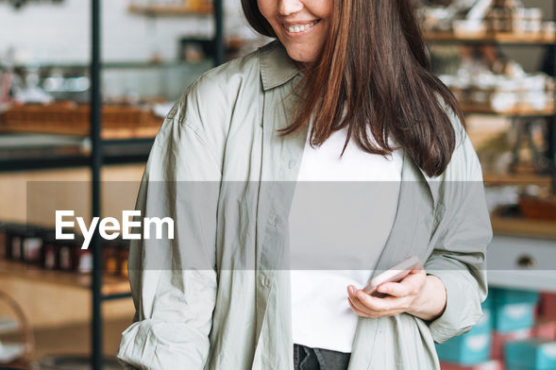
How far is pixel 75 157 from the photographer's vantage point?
22.8 ft

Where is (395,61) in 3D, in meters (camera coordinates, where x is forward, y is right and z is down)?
(1.66, 0.15, -0.16)

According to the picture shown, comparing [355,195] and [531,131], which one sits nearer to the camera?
[355,195]

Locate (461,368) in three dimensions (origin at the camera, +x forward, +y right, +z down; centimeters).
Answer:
(522, 74, 75)

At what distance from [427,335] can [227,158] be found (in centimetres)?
37

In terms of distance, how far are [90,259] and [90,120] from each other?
0.48 meters

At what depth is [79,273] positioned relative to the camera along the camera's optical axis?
13.5 ft

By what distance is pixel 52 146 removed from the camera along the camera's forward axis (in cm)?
710

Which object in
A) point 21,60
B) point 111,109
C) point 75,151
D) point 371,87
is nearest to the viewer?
point 371,87

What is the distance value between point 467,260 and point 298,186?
0.26 meters

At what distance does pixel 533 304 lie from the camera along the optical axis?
5.33 m

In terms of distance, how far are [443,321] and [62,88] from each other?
7.30m

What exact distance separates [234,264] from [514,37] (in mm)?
4365

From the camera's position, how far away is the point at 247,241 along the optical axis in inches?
65.6

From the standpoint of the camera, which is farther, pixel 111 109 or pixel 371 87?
pixel 111 109

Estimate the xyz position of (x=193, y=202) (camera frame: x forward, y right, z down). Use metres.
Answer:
(1.65, -0.11, 0.02)

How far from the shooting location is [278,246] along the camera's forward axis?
1.67 m

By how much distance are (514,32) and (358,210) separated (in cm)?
432

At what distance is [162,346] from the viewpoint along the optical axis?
5.20 feet

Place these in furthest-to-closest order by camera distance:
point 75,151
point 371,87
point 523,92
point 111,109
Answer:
point 75,151 > point 523,92 > point 111,109 > point 371,87

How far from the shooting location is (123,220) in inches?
163

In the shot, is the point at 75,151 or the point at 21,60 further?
the point at 21,60

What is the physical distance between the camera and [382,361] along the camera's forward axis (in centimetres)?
170
